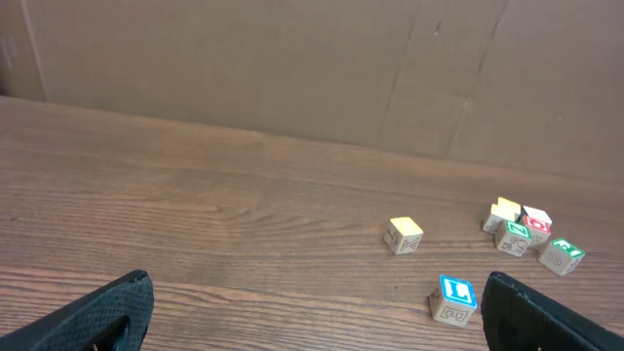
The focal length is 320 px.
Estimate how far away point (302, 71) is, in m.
0.551
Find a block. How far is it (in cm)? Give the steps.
Position in the image: (451, 298)
Edge pixels: (447, 323), (459, 280)
Span in the image = √((459 − 447)² + (323 − 280)²) = 45 px
Physical span ≈ 4.2 cm
Depth = focal length × physical span ÷ span in the image = 320 × 4.2 ÷ 45 = 29.9 cm
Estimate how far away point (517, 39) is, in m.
0.527
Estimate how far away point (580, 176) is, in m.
0.670
